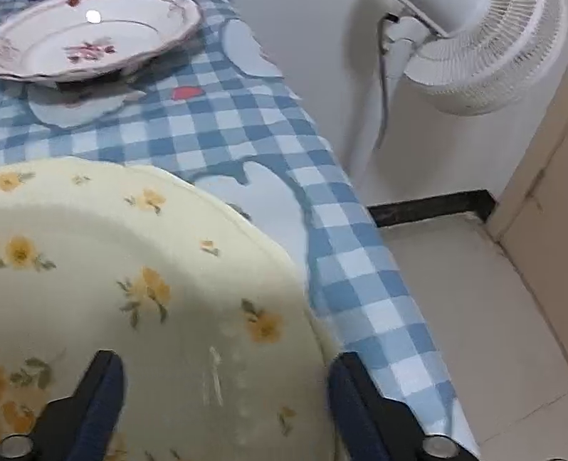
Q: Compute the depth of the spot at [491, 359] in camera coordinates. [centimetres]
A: 98.8 cm, roughly.
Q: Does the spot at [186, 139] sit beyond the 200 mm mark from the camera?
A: Yes.
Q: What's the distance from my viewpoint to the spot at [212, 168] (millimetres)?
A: The camera is 232 mm from the spot at [212, 168].
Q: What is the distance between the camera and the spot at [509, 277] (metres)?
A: Estimated at 1.163 m.
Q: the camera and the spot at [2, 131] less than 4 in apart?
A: No.
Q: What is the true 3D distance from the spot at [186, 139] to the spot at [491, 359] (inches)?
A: I'd say 40.1 in.
